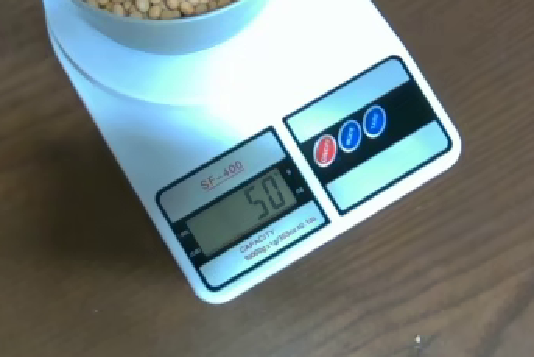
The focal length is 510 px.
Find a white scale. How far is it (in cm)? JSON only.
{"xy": [276, 131], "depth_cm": 24.6}
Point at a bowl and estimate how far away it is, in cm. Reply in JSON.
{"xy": [192, 33], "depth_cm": 20.5}
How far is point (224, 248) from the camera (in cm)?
24.2
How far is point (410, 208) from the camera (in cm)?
25.8
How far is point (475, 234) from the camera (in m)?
0.25
